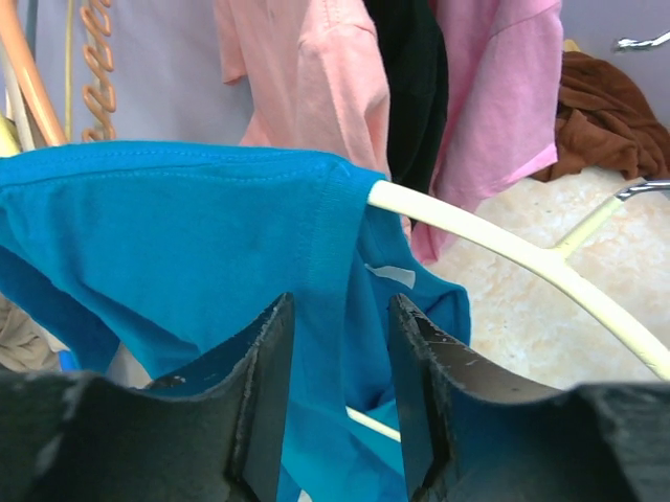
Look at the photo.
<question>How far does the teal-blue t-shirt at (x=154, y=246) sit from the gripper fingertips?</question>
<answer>7.8 centimetres</answer>
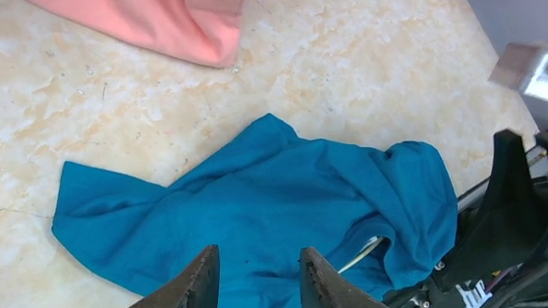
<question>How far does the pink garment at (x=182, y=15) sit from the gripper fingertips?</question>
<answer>33.7 centimetres</answer>
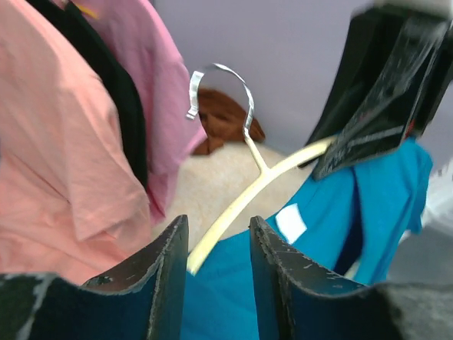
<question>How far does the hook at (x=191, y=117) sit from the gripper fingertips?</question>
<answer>40.6 centimetres</answer>
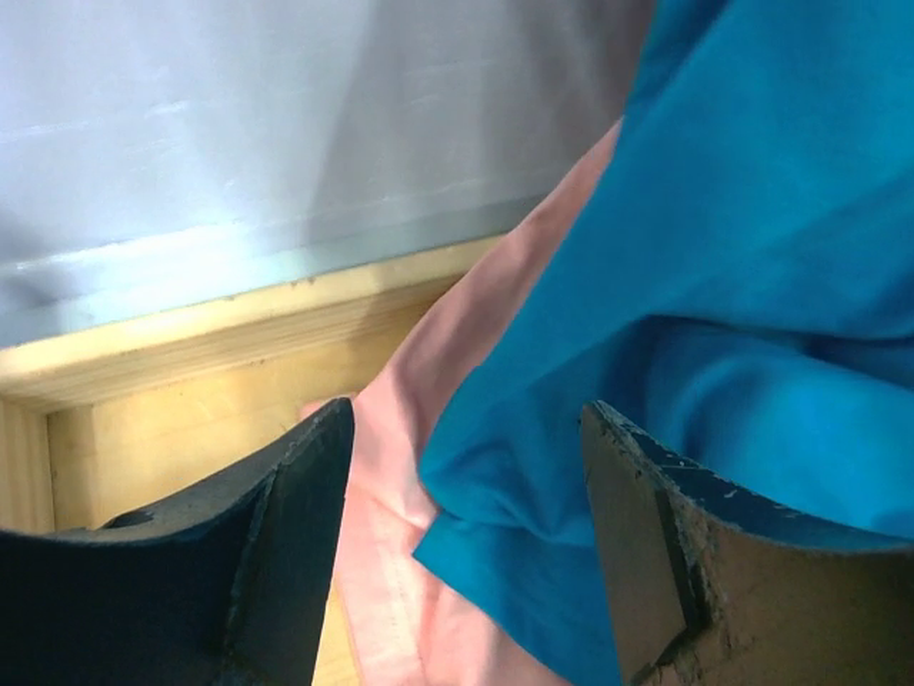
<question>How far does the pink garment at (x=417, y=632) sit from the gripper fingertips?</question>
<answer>13.1 centimetres</answer>
